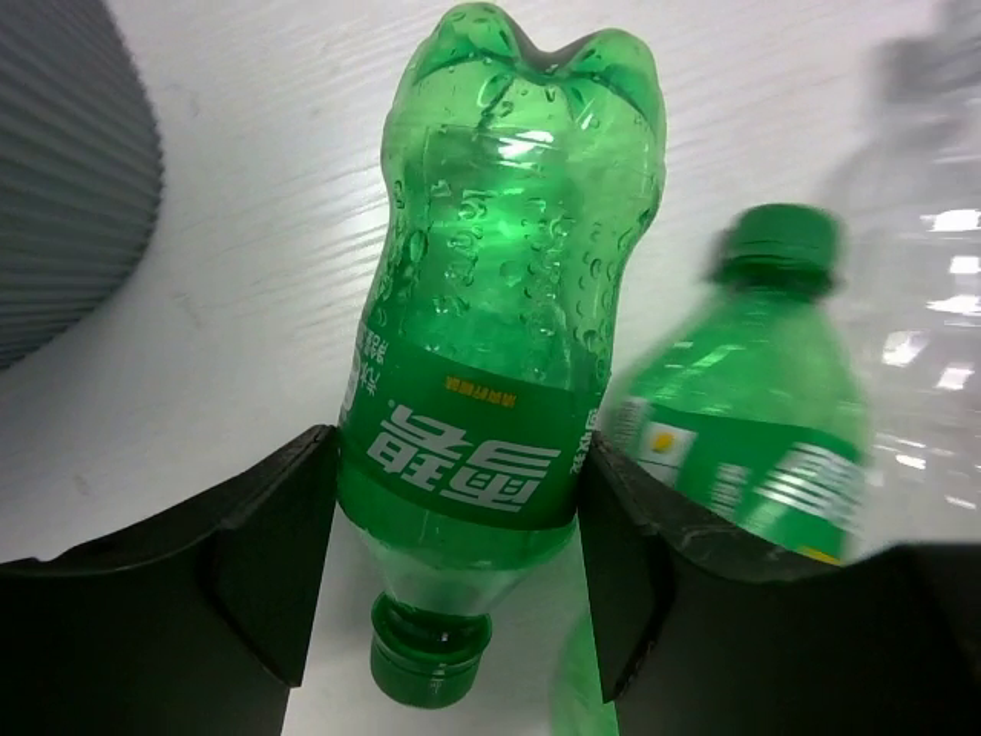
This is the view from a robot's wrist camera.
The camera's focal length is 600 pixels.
From where this photo was taken, how far away is the green bottle near (523, 154)? Use millimeters. A rough figure will do.

The camera is 110 mm from the green bottle near (523, 154).

What is the longest measurement of the green bottle near (523, 154)? Use millimeters. A rough figure will do.

Somewhere around 143 mm.

For my lab report, what is the width of the green bottle near (523, 154)? Use millimeters. A rough figure will do.

The green bottle near (523, 154): about 52 mm.

